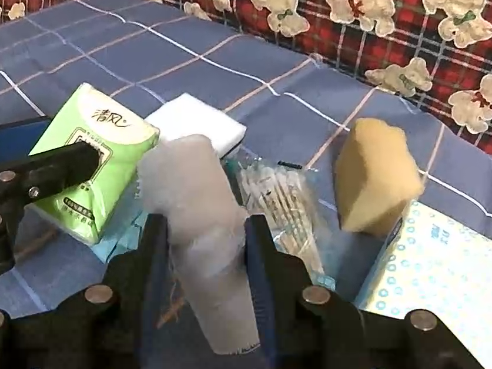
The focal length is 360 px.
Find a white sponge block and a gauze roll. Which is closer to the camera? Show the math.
White sponge block: at (184, 116), depth ~ 25.8 cm
Gauze roll: at (184, 184), depth ~ 12.0 cm
Compare the depths: 12.0 < 25.8
Answer: gauze roll
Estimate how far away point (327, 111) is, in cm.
33.3
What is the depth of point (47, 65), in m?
0.365
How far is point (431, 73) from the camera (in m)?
0.318
